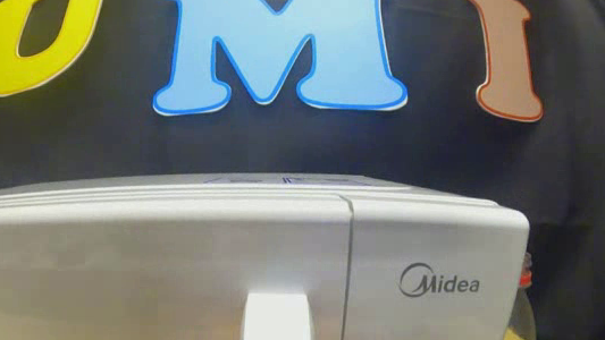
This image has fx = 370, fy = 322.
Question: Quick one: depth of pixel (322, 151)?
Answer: 50.4 cm or so.

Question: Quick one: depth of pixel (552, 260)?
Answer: 48.3 cm or so.

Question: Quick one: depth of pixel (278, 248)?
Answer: 10.3 cm or so.

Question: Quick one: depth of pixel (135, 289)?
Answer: 9.9 cm or so.

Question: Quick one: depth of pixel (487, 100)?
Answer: 50.9 cm or so.

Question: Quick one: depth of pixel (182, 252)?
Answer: 10.1 cm or so.

